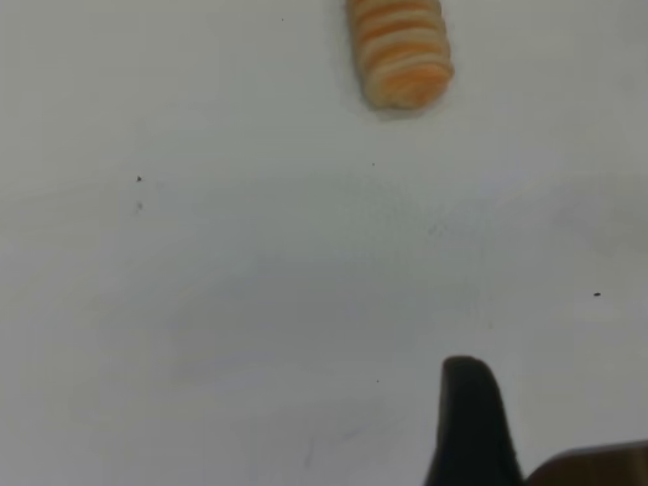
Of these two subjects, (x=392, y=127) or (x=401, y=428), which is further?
(x=392, y=127)

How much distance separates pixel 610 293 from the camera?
46.0 cm

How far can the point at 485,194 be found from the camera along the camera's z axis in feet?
1.616

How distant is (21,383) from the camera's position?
44.2 centimetres

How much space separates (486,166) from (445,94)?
64 millimetres

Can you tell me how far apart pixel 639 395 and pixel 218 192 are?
0.284 meters

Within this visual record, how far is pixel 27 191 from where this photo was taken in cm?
49.8

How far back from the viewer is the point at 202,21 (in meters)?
0.560

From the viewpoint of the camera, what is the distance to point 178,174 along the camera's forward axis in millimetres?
502

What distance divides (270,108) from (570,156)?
0.206 m

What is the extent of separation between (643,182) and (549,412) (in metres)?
0.172

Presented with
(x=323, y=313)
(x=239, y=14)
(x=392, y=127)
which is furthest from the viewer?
(x=239, y=14)

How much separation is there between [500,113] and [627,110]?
0.287ft

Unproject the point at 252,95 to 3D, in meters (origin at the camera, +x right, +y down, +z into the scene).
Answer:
(-0.050, -0.103, 0.530)

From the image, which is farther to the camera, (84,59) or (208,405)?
(84,59)

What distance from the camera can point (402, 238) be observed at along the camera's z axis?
0.479m

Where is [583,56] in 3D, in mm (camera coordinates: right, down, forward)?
(186, -134, 541)

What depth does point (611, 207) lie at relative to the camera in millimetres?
487

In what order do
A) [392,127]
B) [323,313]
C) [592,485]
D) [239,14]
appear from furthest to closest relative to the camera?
[239,14], [392,127], [323,313], [592,485]

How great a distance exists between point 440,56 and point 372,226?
0.122 meters

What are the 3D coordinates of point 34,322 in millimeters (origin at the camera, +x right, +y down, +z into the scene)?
(-172, 47, 459)

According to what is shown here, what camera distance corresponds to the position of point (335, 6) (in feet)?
1.854

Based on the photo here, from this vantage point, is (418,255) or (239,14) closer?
(418,255)
